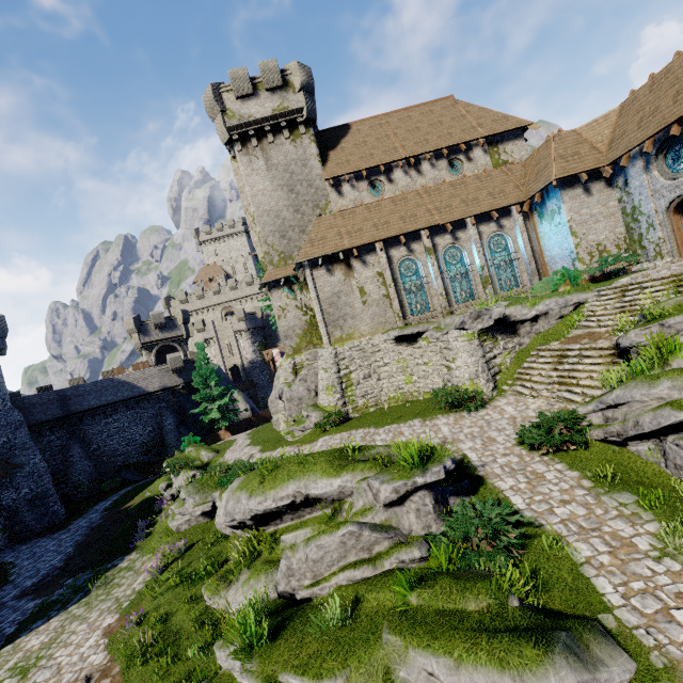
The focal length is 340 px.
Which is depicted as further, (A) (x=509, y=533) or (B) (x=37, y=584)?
(B) (x=37, y=584)

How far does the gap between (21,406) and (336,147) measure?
3443 cm

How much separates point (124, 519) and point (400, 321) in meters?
23.0

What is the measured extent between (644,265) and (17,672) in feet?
102

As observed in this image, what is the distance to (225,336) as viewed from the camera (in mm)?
56688

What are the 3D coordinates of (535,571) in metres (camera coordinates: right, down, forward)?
(3.69, 4.39, 6.51)

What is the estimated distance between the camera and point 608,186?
62.7 ft

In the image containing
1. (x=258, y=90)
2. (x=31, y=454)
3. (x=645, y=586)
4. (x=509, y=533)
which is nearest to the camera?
(x=645, y=586)

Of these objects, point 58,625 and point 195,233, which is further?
point 195,233

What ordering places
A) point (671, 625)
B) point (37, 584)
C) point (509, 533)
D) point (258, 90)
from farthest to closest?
point (258, 90) → point (37, 584) → point (509, 533) → point (671, 625)

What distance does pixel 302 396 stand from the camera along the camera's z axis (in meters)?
22.1

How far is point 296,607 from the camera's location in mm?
7605

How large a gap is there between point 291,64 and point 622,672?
104 ft

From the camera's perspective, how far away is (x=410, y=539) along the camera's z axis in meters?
8.16

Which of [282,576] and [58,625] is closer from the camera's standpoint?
[282,576]

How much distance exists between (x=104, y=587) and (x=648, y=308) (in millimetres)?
23053

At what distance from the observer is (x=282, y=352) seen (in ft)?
200

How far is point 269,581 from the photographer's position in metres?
9.73

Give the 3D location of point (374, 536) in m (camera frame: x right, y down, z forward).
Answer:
(0.73, 4.39, 7.70)

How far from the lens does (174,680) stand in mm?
8992

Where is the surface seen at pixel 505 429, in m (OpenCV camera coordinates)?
(6.04, 3.25, 12.59)

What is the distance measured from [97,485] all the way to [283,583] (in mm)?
34416

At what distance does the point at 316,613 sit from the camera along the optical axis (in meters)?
6.85
